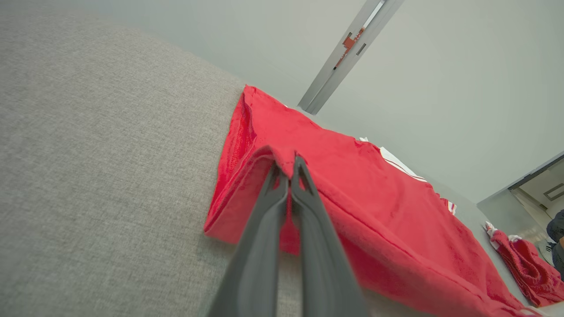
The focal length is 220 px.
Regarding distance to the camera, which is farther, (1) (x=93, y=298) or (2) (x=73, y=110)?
(2) (x=73, y=110)

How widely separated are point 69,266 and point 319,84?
66.4 cm

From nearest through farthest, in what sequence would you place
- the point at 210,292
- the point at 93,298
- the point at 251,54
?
the point at 93,298 → the point at 210,292 → the point at 251,54

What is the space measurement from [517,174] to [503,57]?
1.973ft

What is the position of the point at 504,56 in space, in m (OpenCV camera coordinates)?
(0.654, -0.277, 0.595)

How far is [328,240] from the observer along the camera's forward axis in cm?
6.4

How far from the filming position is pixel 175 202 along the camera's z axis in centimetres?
15.6

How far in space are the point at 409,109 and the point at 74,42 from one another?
812 mm

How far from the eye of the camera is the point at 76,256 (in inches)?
4.36

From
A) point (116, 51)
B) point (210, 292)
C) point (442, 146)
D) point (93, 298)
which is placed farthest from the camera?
point (442, 146)

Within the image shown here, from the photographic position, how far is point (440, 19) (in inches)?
21.48

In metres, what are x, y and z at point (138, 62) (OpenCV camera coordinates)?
(-0.172, -0.105, 0.249)

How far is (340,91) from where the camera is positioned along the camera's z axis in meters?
0.680

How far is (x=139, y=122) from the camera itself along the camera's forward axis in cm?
18.8

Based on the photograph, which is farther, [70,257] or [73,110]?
[73,110]

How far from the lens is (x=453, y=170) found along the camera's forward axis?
34.30 inches

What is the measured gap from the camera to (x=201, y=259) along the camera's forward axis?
14.0 centimetres

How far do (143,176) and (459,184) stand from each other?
3.875 ft

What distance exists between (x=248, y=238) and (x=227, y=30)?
25.18 inches

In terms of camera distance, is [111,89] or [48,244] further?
[111,89]

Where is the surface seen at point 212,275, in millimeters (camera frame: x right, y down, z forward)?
(-46, 82, 138)

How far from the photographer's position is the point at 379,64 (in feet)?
2.042

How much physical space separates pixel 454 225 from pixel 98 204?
1.565ft
